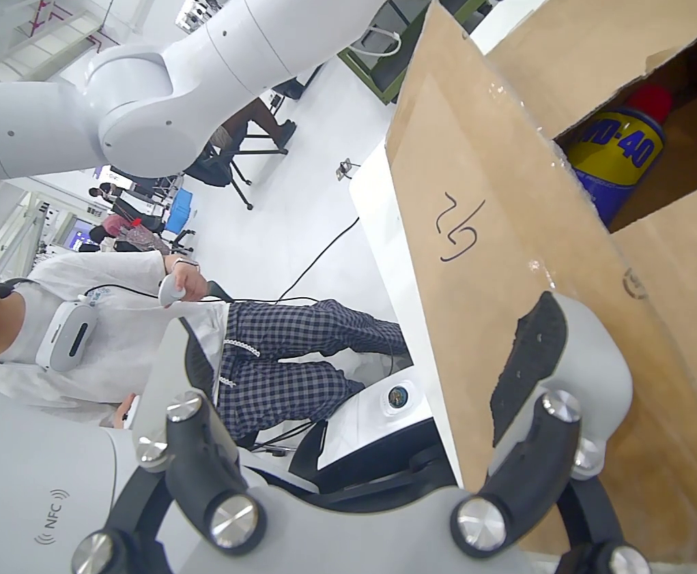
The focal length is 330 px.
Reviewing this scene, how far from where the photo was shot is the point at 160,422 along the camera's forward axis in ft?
0.265

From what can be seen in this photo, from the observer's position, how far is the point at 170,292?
2.735 ft

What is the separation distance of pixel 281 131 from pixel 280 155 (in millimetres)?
197

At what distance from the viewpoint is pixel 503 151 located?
14.9cm

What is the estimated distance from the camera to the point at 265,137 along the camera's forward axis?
2.946 metres

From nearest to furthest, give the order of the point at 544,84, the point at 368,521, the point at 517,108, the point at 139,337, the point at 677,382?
the point at 368,521 < the point at 677,382 < the point at 517,108 < the point at 544,84 < the point at 139,337

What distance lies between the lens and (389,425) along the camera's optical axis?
67.3cm

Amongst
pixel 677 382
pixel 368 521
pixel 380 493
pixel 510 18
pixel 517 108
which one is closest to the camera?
pixel 368 521

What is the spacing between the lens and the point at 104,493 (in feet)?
0.846

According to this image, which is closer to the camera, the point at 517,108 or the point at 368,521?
the point at 368,521

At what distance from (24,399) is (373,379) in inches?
36.36

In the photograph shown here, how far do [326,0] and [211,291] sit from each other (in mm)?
952

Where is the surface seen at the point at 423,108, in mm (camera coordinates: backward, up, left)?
(-230, 127, -52)

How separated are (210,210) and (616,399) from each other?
429.7 cm

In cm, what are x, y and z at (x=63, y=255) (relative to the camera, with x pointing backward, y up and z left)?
(-80.1, 7.5, 69.0)

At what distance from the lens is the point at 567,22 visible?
7.09 inches

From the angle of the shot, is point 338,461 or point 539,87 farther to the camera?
point 338,461

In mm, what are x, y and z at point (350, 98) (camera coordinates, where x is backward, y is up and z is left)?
(-2251, 1292, -2)

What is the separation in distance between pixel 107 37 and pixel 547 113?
7.398 meters

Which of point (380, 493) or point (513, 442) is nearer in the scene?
point (513, 442)

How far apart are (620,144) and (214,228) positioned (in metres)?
3.764

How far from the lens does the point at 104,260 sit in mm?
816

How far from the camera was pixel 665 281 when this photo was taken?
109 mm
